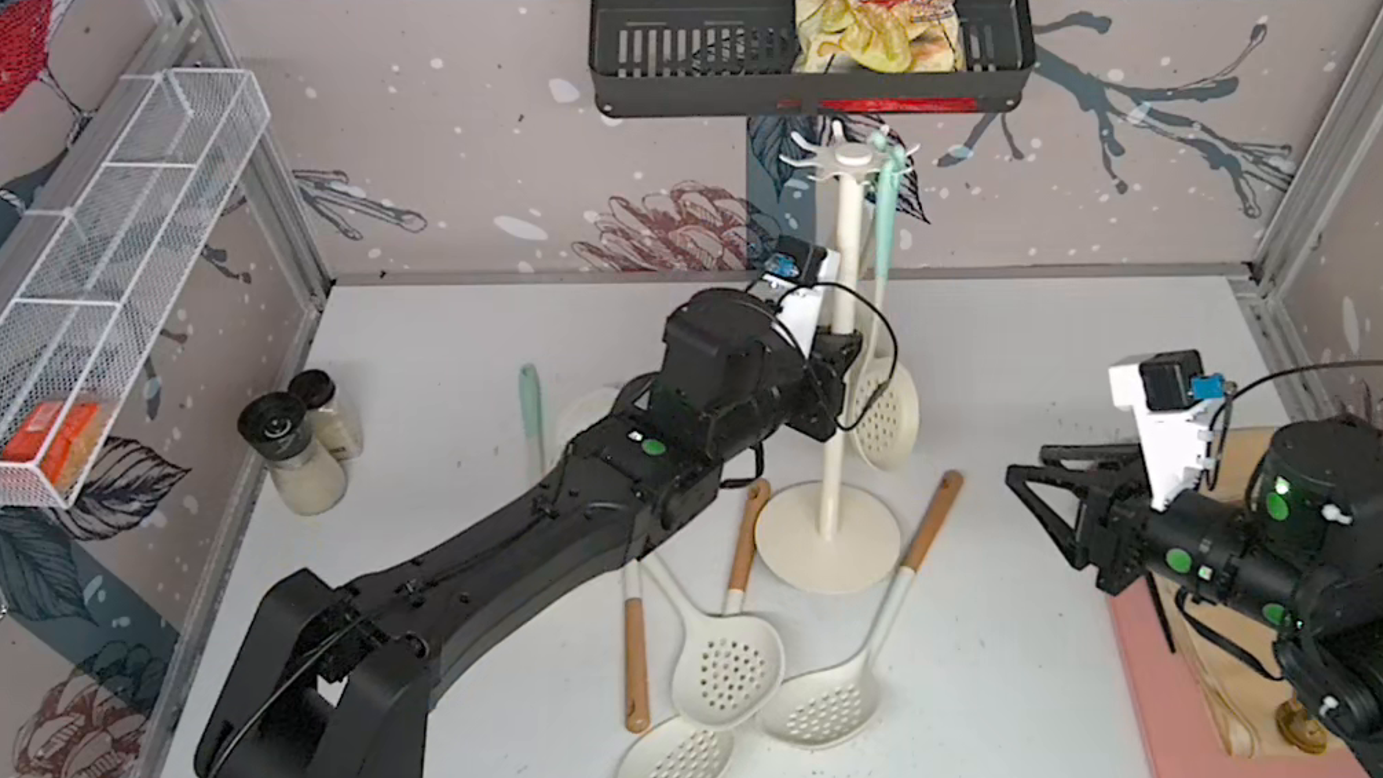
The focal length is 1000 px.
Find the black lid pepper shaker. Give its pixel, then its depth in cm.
(274, 424), 95.7 cm
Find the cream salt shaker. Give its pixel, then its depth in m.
(337, 437), 1.027 m
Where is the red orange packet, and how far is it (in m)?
(61, 438), 0.665 m
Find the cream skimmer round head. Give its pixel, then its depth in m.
(683, 760), 0.848 m
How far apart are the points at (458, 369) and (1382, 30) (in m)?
1.041
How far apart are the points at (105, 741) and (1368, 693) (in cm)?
96.1
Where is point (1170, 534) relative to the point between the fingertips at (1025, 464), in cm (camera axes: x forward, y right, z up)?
-9.5, 6.0, -3.2
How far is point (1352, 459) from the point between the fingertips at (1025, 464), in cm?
21.4
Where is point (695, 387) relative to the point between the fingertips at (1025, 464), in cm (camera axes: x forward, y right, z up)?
-6.5, -22.8, 5.6
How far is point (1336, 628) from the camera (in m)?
0.536
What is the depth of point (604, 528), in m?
0.574
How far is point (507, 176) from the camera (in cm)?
116.6
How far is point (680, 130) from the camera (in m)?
1.144
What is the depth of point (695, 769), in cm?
83.5
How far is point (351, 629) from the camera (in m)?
0.482
